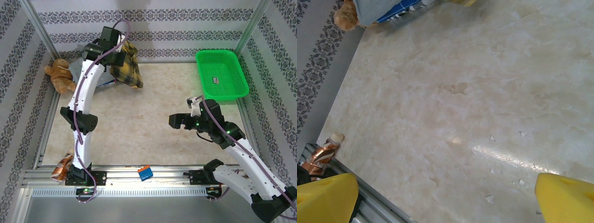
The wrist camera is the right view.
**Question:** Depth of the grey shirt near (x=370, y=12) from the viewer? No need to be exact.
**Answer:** about 51 cm

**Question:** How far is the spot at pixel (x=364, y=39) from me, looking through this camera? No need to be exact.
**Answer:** about 69 cm

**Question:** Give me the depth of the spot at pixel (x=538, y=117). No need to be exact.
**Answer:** about 29 cm

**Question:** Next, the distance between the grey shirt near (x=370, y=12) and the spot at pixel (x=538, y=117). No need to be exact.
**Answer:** about 51 cm

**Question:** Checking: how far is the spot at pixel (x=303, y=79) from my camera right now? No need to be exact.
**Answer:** about 64 cm

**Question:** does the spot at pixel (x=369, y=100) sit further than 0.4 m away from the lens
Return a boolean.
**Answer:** true

